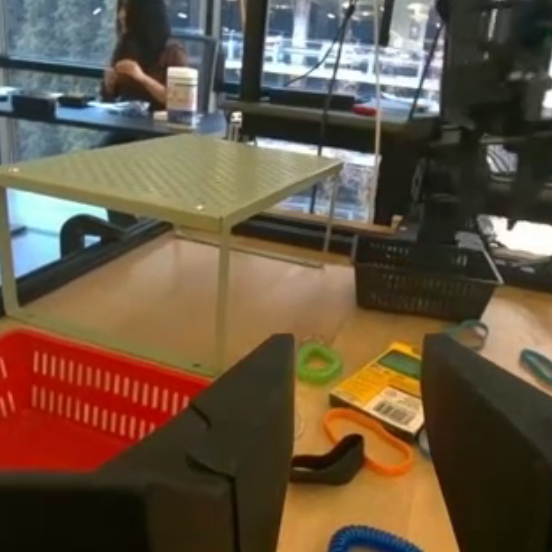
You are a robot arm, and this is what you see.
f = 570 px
(1) Before I go further, how long is the black basket at (432,281) in cm? Number only.
Solution: 14.0
(2) What depth does the camera see the black basket at (432,281) at in cm? Number only.
Solution: 57.6
